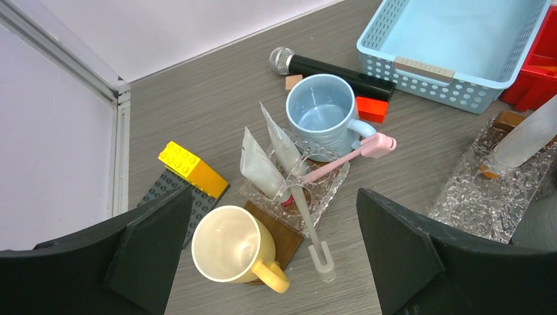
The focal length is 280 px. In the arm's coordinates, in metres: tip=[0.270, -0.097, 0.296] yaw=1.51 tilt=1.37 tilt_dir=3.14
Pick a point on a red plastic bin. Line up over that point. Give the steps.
Red plastic bin: at (533, 90)
Going straight down, the gripper lands at: (326, 265)
Offset right in the picture ≈ 0.291 m
Offset up in the picture ≈ 0.199 m
Picture right, in the arm's axes = (cos(yaw), sin(yaw)) = (cos(1.51), sin(1.51)) = (0.061, 0.998)
Picture up, in the arm's axes = (-sin(yaw), cos(yaw)) = (-0.998, 0.061)
Move = offset right × picture right + offset up × picture up = 0.291 × (0.061, 0.998) + 0.199 × (-0.998, 0.061) = (-0.181, 0.303) m
New position = tip + move = (0.270, -0.097) + (-0.181, 0.303) = (0.089, 0.206) m
Distance to move = √((-0.181)² + 0.303²) = 0.353 m
Already lined up (within 0.02 m)? 0.353 ≥ 0.02, so no
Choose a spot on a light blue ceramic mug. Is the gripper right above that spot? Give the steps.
Light blue ceramic mug: at (322, 111)
Going straight down, the gripper lands at: (326, 265)
Offset right in the picture ≈ 0.015 m
Offset up in the picture ≈ 0.224 m
Picture right, in the arm's axes = (cos(yaw), sin(yaw)) = (cos(1.51), sin(1.51)) = (0.061, 0.998)
Picture up, in the arm's axes = (-sin(yaw), cos(yaw)) = (-0.998, 0.061)
Move = offset right × picture right + offset up × picture up = 0.015 × (0.061, 0.998) + 0.224 × (-0.998, 0.061) = (-0.223, 0.029) m
New position = tip + move = (0.270, -0.097) + (-0.223, 0.029) = (0.047, -0.068) m
Distance to move = √((-0.223)² + 0.029²) = 0.225 m
Lined up (within 0.02 m)? 0.225 ≥ 0.02, so no
